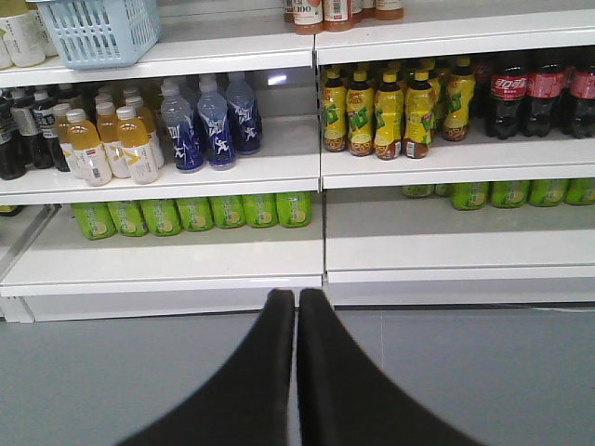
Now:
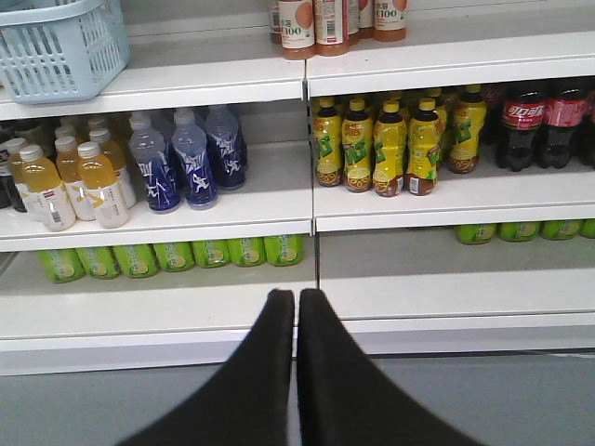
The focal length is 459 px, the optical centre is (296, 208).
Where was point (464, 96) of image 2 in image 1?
[455, 69]
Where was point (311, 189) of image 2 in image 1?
[319, 153]
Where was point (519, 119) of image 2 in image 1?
[504, 91]
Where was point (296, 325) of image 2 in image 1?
moved
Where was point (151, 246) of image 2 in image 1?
[175, 206]
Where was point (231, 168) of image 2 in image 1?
[248, 134]
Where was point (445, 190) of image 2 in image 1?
[439, 154]
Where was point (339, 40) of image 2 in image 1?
[344, 17]
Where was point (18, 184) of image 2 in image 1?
[63, 144]
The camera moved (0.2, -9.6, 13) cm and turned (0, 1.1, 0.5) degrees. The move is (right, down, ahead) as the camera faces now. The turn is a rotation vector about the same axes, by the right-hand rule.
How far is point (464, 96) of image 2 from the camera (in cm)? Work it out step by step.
In image 1: (455, 69)
Lens distortion: small
Corrected for the turn = (455, 69) rotated by (0, -1.1, -0.5) degrees = (444, 69)
Parallax in y = 69 - 96 = -27 px
Pixels from centre = 69 - 208 = -139 px
Depth = (focal length * move down - pixels from centre * move ahead) / parallax = (459 * (-9.6) - (-139) * 13) / (-27) = (-4406.4 - (-1807)) / (-27) = -2599.4 / (-27) = 96.3 cm
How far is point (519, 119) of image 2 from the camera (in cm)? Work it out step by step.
In image 1: (504, 91)
Lens distortion: small
Corrected for the turn = (504, 91) rotated by (0, -1.1, -0.5) degrees = (492, 90)
Parallax in y = 90 - 119 = -29 px
Pixels from centre = 90 - 208 = -118 px
Depth = (focal length * move down - pixels from centre * move ahead) / parallax = (459 * (-9.6) - (-118) * 13) / (-29) = (-4406.4 - (-1534)) / (-29) = -2872.4 / (-29) = 99.0 cm
